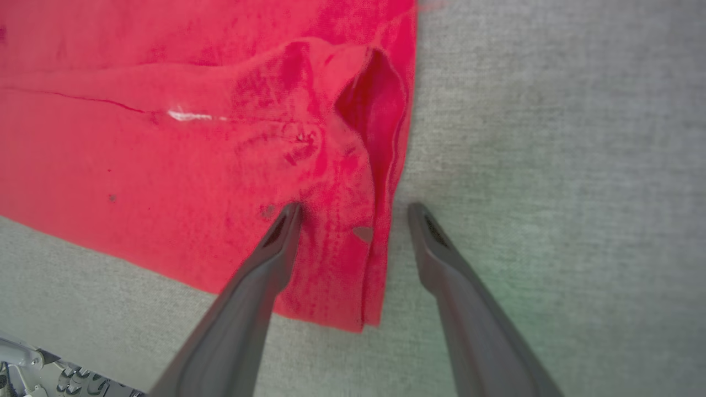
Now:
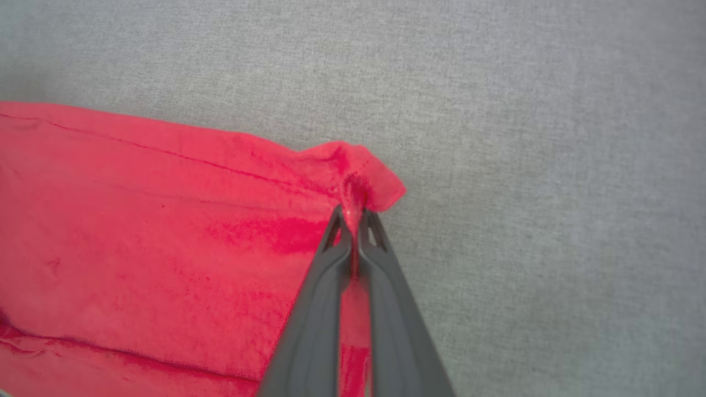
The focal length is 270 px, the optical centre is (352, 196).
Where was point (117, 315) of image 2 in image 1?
[64, 179]
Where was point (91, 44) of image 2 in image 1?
out of view
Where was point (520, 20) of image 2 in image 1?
out of view
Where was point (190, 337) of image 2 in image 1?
[145, 182]
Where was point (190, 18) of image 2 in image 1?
out of view
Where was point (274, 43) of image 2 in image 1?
out of view
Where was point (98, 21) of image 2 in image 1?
out of view
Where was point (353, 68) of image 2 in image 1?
out of view
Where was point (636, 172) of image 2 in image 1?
out of view
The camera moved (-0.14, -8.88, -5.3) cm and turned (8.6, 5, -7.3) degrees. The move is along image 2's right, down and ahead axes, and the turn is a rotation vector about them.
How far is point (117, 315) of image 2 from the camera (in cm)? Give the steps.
In image 1: (64, 179)
Lens distortion: too large to triangulate
Depth by eye ~ 17.2 cm
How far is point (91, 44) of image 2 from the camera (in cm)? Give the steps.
In image 1: out of view, so can't triangulate
Depth by eye ~ 21.6 cm
